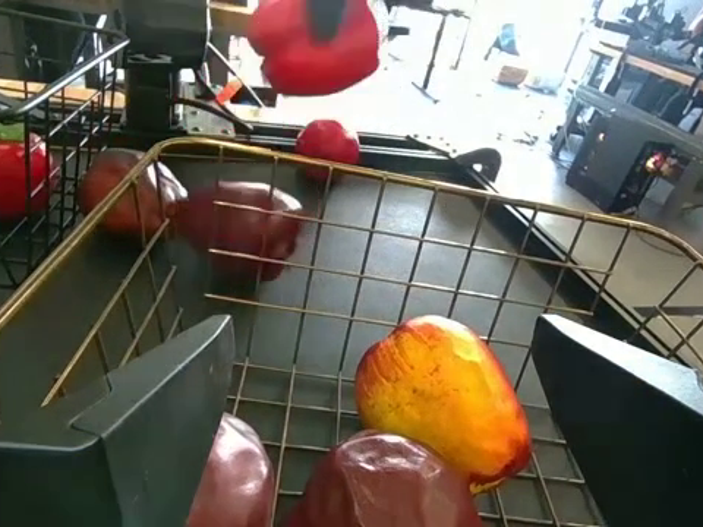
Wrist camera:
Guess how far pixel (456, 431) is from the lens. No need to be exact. ~20 cm
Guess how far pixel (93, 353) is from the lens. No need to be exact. ~28 cm
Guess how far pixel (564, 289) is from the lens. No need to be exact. ~45 cm
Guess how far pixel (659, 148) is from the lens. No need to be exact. ~281 cm
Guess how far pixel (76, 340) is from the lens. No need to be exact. ~29 cm
